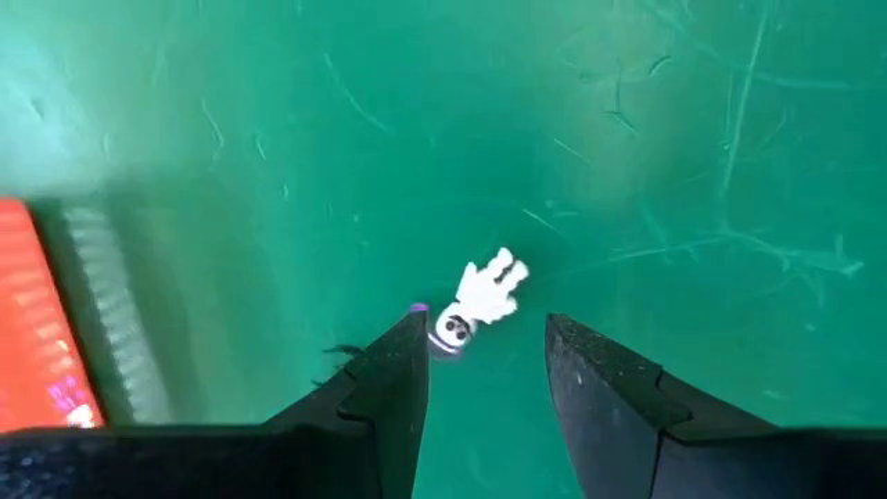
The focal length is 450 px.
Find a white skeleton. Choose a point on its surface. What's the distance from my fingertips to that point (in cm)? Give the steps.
Where the fingertips would meet: pixel (488, 332), depth ≈ 11.0 cm
White skeleton: pixel (485, 302), depth ≈ 14.4 cm
Ahead = object depth - fingertip depth = 14.4 - 11.0 = 3.4 cm
Right of the fingertips ≈ 0.2 cm
Down from the fingertips ≈ -0.3 cm
Total distance = √(ahead² + right² + down²) = √(3.4² + 0.2² + (-0.3)²) = 3.4 cm
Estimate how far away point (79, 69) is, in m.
0.154
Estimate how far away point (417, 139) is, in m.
0.143
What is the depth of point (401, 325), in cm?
9.7
